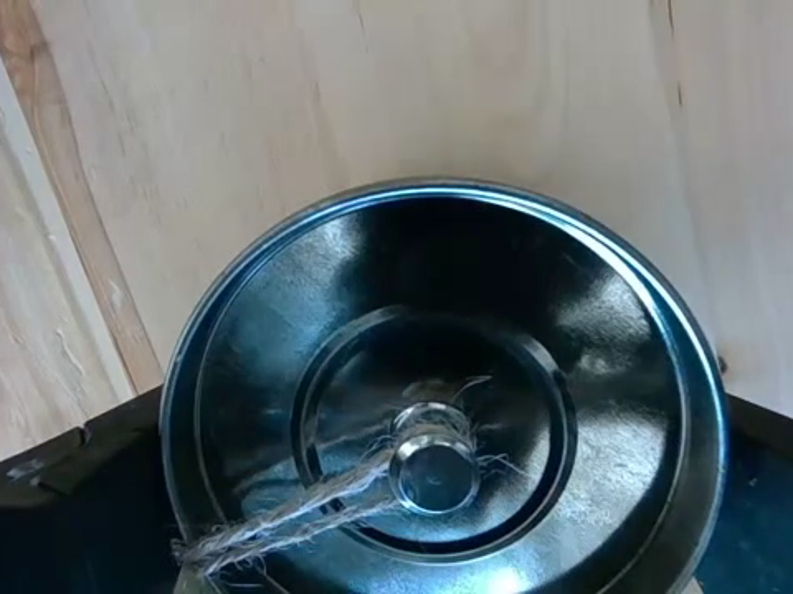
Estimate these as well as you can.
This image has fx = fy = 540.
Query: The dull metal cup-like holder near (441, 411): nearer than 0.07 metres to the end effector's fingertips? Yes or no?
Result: Yes.
